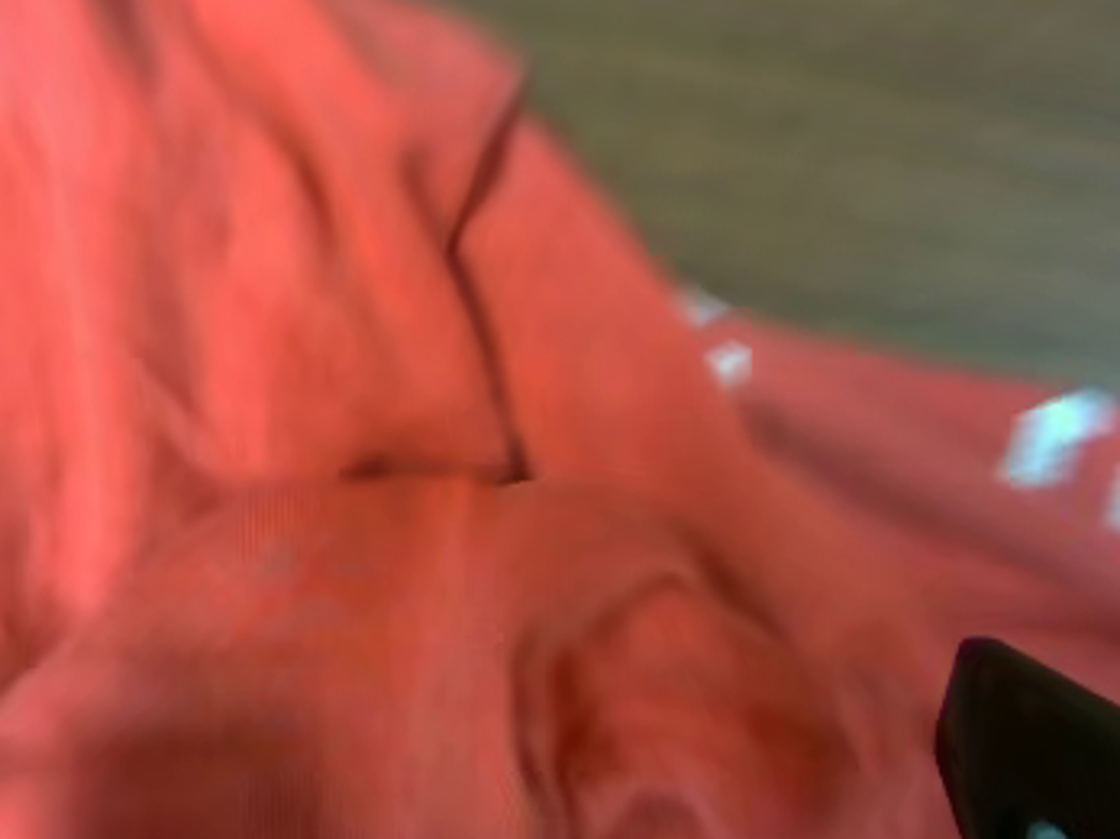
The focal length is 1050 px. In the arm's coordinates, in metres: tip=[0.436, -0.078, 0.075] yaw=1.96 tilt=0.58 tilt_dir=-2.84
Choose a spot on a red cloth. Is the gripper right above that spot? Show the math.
Red cloth: at (430, 572)
Going straight down, the gripper lands at: (409, 584)
Error right in the image ≈ 0.003 m
Error up in the image ≈ 0.002 m
Image right, in the arm's axes = (cos(yaw), sin(yaw)) = (cos(1.96), sin(1.96)) = (-0.379, 0.925)
Image up, in the arm's axes = (-sin(yaw), cos(yaw)) = (-0.925, -0.379)
Move = error right × image right + error up × image up = 0.003 × (-0.379, 0.925) + 0.002 × (-0.925, -0.379) = (-0.003, 0.002) m
Goal = tip + move = (0.436, -0.078) + (-0.003, 0.002) = (0.433, -0.076) m
Distance to move = √((-0.003)² + 0.002²) = 0.004 m
Lined up (within 0.02 m)? 0.004 < 0.02, so yes
